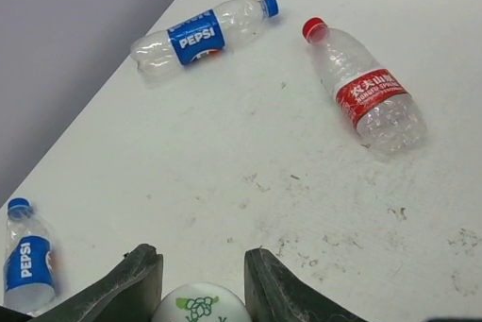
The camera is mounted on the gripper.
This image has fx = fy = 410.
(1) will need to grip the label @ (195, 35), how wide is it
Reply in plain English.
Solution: Side to side, the width of the label @ (195, 35) is about 7 cm.
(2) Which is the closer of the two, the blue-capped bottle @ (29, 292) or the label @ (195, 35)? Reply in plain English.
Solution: Between the blue-capped bottle @ (29, 292) and the label @ (195, 35), the one that comes first in depth is the blue-capped bottle.
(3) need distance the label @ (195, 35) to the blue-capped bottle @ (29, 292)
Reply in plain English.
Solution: The distance of the label @ (195, 35) from the blue-capped bottle @ (29, 292) is about 42 cm.
